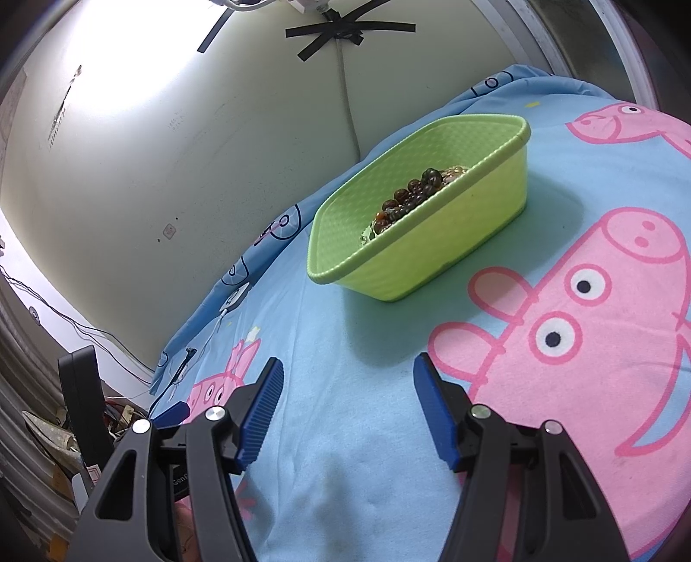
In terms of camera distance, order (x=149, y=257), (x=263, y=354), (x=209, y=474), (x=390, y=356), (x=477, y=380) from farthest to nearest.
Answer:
(x=149, y=257) → (x=263, y=354) → (x=390, y=356) → (x=477, y=380) → (x=209, y=474)

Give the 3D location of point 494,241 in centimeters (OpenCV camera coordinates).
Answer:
(9.2, -3.4, 14.5)

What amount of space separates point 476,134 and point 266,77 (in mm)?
349

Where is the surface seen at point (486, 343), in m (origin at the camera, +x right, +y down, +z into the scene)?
(0.065, 0.023, 0.110)

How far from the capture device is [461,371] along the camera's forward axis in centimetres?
11.2

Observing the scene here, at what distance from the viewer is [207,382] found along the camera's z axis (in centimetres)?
33.8

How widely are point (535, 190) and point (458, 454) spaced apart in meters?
0.174

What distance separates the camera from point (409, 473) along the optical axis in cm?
9.5

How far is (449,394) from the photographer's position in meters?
0.085

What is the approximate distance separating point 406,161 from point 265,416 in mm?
264

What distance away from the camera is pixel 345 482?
110 mm

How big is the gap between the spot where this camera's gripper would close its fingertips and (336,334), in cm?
7.0

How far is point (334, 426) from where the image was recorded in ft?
0.461

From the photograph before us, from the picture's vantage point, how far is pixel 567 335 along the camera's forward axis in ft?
0.269

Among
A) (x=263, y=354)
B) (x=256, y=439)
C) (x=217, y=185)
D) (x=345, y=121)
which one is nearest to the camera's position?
(x=256, y=439)

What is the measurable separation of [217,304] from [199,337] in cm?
8.8

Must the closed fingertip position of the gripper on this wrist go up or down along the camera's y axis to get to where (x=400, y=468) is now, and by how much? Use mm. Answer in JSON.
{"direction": "down", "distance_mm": 41}

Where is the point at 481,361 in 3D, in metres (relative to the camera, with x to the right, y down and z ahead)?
(0.061, 0.030, 0.107)

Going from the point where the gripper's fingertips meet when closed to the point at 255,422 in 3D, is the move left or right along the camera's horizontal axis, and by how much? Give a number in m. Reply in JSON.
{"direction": "left", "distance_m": 0.034}

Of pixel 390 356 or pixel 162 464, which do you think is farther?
pixel 390 356

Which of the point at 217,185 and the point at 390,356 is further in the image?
the point at 217,185

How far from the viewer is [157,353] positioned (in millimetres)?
675

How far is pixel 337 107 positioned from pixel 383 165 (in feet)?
0.633

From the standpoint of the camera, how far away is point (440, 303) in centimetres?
14.8

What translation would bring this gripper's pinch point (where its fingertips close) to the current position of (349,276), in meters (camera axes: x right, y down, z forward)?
(0.000, -0.047, 0.016)

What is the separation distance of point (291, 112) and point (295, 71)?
7.5 cm

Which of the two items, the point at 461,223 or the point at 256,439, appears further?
the point at 461,223
